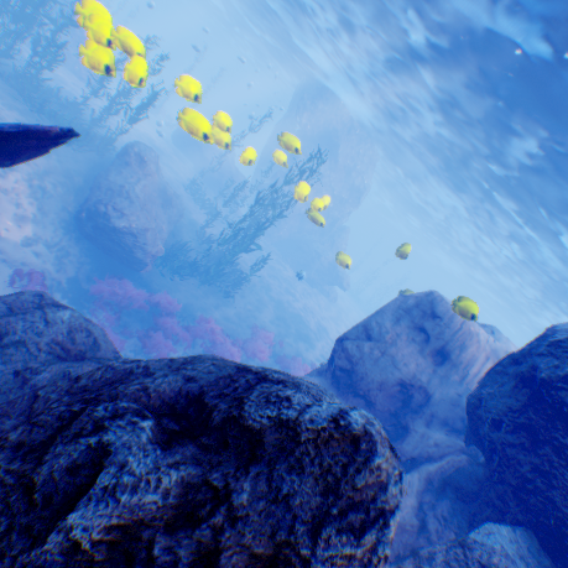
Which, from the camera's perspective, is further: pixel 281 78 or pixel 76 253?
pixel 281 78

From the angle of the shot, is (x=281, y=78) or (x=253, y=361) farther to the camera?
(x=281, y=78)

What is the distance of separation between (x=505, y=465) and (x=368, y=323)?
477 cm

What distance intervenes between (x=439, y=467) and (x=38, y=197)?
1439 centimetres

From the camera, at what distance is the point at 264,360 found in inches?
729

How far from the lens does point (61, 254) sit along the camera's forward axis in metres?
14.2

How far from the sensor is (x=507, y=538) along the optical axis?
477cm

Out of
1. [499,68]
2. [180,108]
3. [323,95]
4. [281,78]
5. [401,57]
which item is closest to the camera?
[499,68]

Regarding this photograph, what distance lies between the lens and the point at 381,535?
83.7 inches

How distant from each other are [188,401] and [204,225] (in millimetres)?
21580

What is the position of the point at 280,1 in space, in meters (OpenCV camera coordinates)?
(-0.20, -17.76, 23.57)

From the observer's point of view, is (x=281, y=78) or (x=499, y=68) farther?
(x=281, y=78)

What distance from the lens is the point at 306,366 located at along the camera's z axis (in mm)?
18919

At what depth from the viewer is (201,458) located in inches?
90.5

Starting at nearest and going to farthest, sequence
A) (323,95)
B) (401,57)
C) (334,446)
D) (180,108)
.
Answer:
(334,446) < (401,57) < (323,95) < (180,108)

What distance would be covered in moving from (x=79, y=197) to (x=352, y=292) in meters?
38.5

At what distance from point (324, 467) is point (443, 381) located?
840 cm

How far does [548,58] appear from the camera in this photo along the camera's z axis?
9.39m

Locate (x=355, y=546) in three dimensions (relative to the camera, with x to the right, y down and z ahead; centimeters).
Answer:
(37, 129, 205)

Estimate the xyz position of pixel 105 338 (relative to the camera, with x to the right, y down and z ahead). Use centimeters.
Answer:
(-262, 77, 624)

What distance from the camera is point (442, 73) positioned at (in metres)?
14.4

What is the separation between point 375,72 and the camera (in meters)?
20.0

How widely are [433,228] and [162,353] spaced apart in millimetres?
37120
